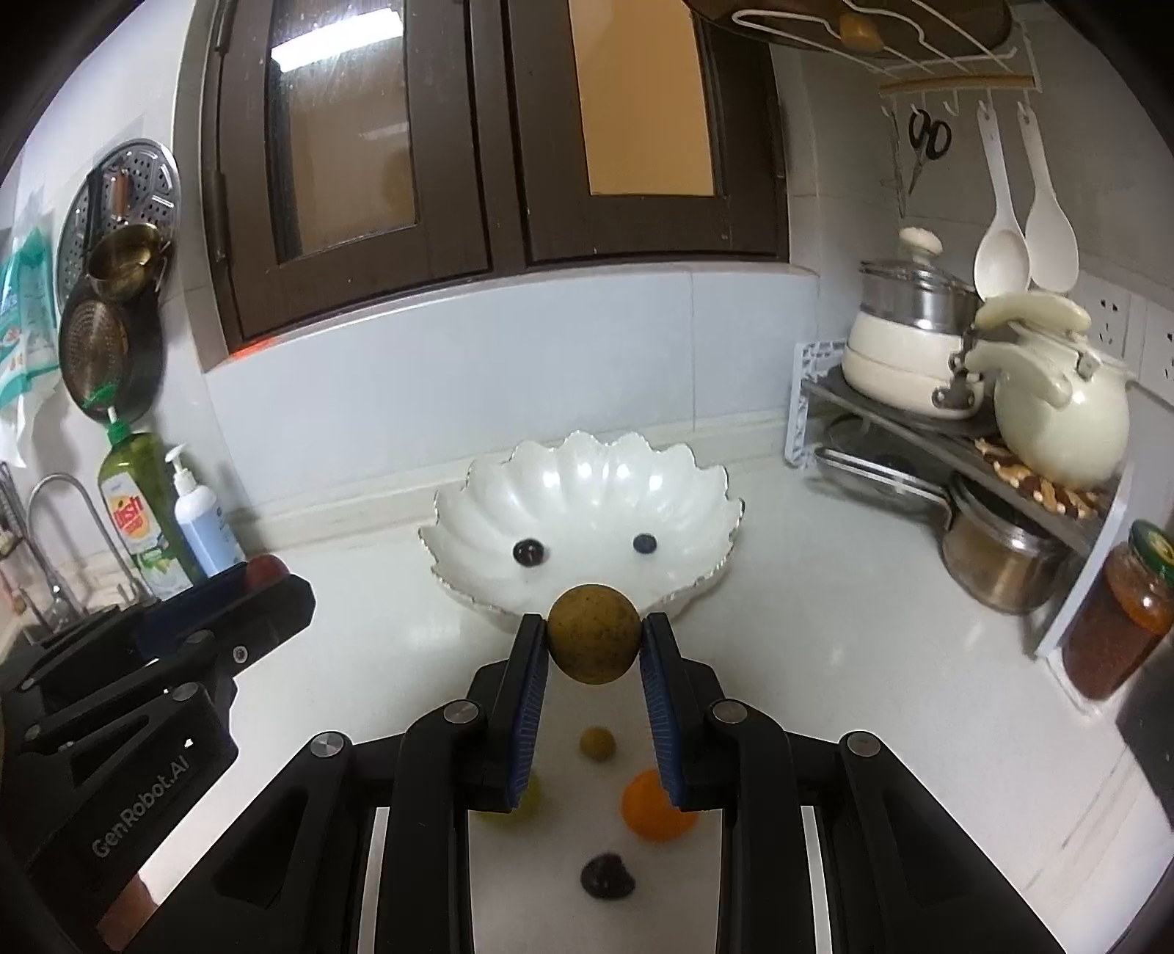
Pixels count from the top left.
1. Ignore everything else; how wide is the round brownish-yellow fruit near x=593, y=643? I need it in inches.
Approximately 1.0 in.
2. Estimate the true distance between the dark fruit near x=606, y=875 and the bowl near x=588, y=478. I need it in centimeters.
40.1 cm or so.
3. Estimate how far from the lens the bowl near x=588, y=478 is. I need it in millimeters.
I'd estimate 510 mm.
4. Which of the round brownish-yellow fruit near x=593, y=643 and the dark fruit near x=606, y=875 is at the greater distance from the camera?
The dark fruit lies farther out.
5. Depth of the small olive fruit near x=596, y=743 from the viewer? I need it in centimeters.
About 25.8 cm from the camera.
